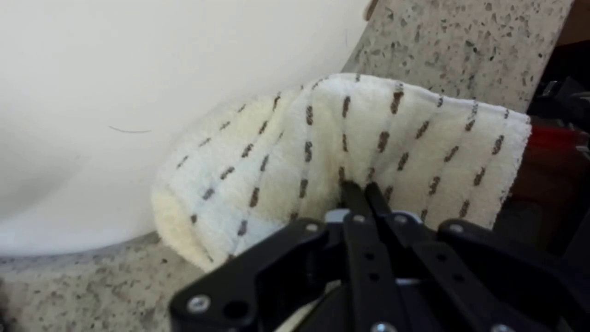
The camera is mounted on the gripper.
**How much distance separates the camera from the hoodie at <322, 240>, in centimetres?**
I don't see the hoodie anywhere in the frame.

**What's the distance to pixel <234, 283> from the camera position, in centimetres?**
About 9.2 cm

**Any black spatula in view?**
No

**Where in the image can you see the towel?**
<272, 170>

